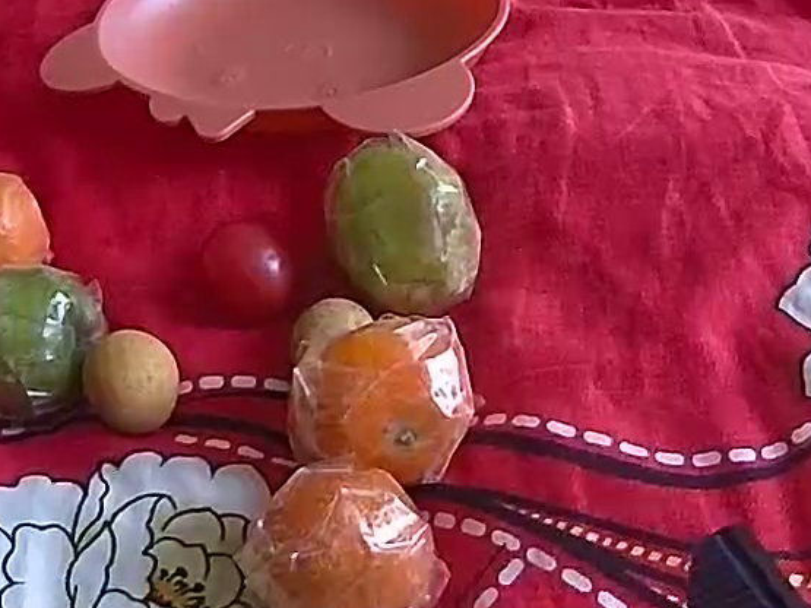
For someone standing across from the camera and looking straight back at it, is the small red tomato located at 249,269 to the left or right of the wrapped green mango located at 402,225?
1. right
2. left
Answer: 1
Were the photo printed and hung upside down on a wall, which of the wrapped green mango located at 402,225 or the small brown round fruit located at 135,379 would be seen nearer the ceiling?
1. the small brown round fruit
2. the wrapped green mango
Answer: 1
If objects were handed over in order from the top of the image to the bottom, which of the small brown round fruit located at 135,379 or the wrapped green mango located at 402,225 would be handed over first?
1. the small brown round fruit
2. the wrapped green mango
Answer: 2
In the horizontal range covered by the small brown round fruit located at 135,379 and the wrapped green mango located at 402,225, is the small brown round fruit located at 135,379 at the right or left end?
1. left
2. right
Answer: 1
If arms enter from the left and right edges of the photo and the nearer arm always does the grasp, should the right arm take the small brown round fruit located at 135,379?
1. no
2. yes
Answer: 1
